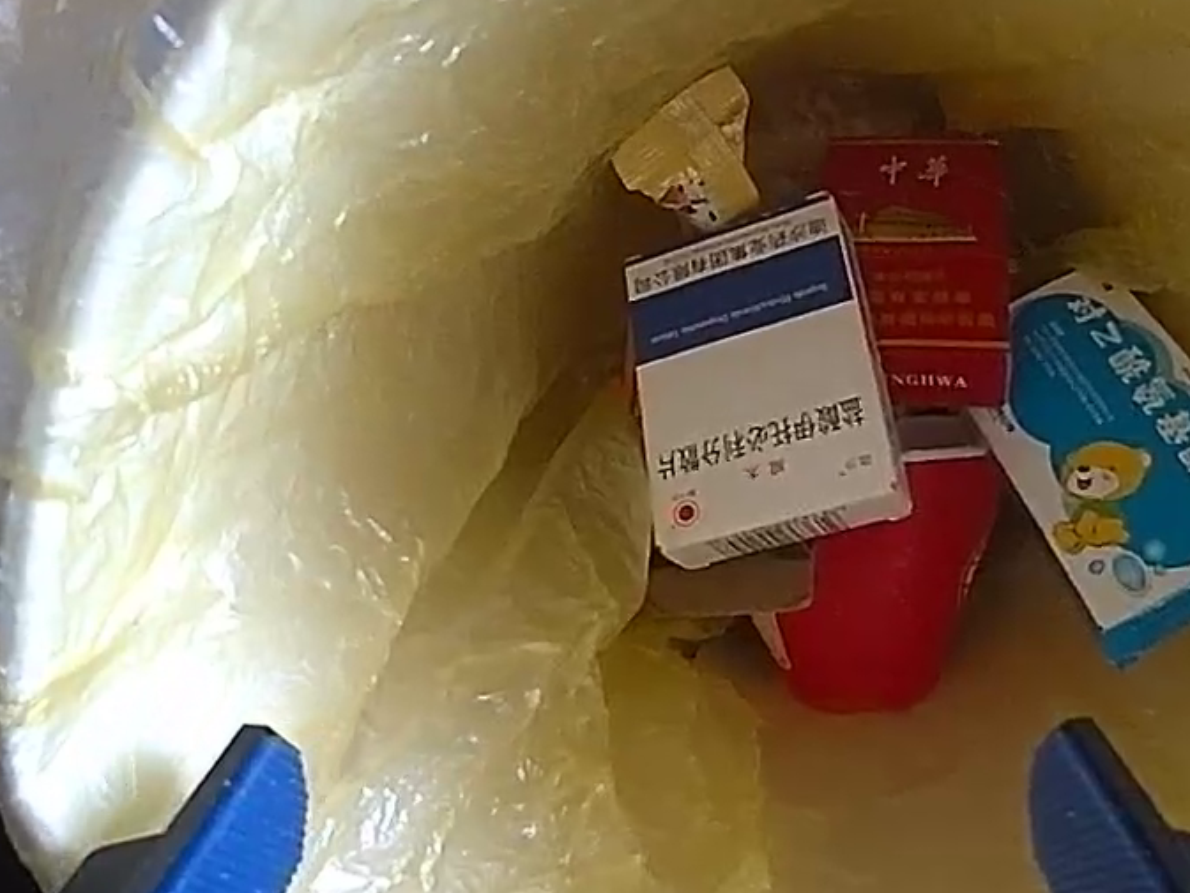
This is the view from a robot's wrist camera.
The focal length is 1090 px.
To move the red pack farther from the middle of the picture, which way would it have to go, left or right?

Right.

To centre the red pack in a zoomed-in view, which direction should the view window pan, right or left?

Right.

